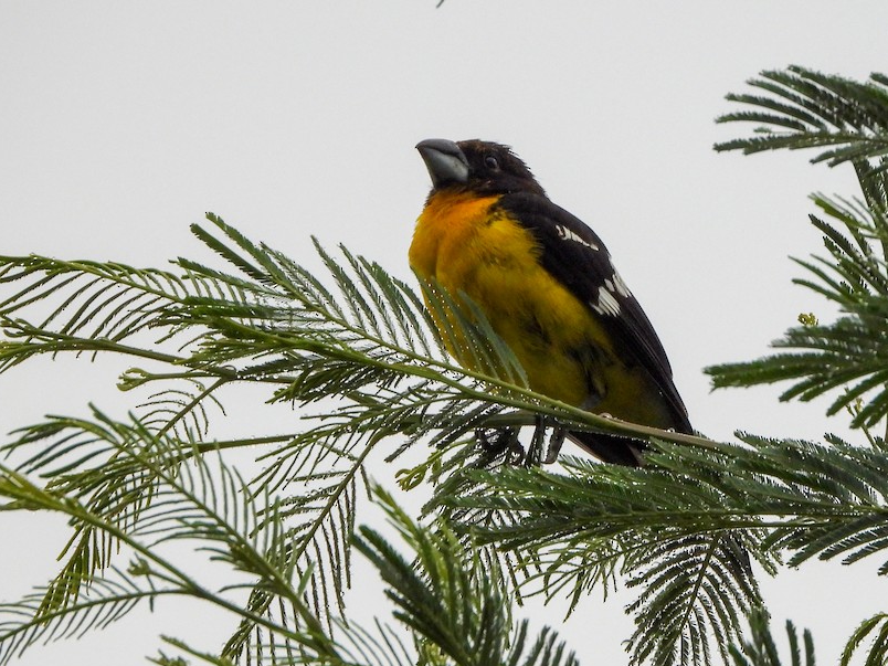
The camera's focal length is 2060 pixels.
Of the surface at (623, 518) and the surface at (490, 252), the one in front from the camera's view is the surface at (623, 518).
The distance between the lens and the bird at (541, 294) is 75.2 cm.
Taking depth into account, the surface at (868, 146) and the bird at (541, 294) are 30.8 cm apart.
